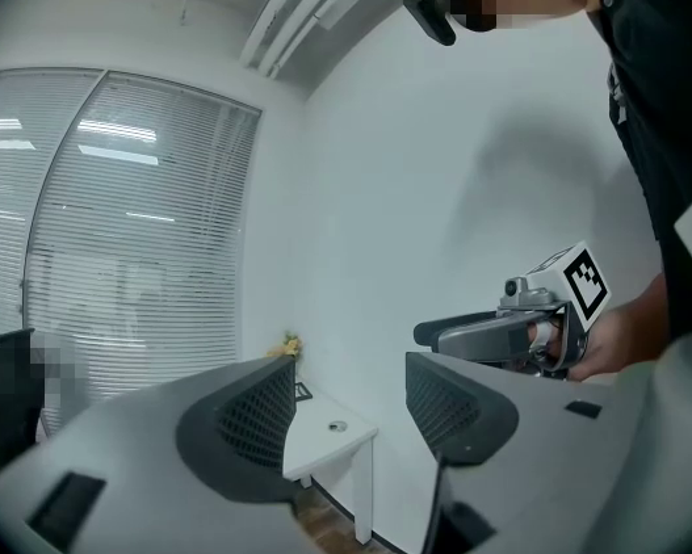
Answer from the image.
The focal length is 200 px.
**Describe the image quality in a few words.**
Fisheye distortion, slightly soft, some pixelated patches

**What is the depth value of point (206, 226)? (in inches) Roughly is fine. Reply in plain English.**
Point (206, 226) sits 35 in from the camera.

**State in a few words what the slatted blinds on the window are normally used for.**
Blocking light and giving privacy

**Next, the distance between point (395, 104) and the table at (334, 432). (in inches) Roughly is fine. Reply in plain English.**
Point (395, 104) and the table at (334, 432) are 47 in apart.

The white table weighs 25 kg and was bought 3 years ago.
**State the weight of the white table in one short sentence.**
The white table weighs 25 kg.

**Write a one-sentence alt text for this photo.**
A wide-angle view between two gripper jaws shows a person holding a device with a black-and-white marker in a white-walled room with window blinds.

